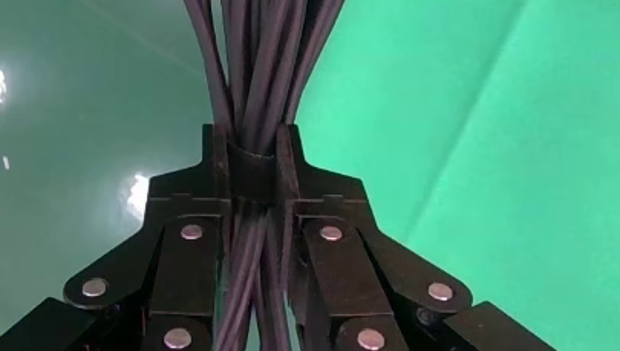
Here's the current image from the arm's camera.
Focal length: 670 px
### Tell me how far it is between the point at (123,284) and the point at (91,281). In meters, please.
0.005 meters

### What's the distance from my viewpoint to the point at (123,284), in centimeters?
10.9 centimeters

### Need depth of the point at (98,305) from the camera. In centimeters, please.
10.3 centimeters

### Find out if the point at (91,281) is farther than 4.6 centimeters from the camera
yes

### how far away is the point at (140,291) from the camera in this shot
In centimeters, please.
10.9 centimeters

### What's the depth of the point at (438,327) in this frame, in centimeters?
10.8 centimeters

